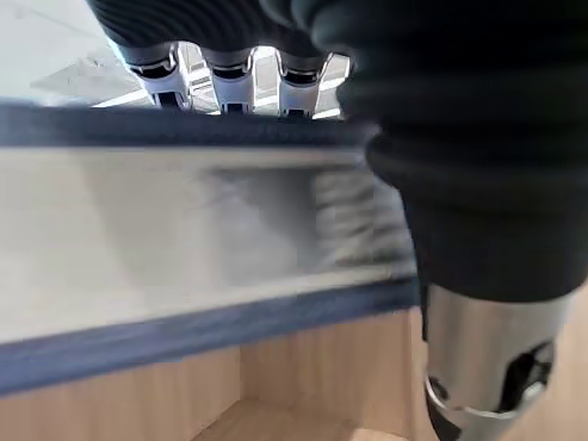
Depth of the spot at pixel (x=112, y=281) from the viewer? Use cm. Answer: ~7.1 cm
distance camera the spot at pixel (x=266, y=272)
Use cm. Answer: ~8.7 cm
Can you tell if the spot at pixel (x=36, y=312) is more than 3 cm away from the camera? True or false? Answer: true
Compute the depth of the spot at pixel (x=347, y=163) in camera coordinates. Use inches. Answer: ~3.6 in
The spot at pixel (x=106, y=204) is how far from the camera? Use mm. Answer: ~73 mm
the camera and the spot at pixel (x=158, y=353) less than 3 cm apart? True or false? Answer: false
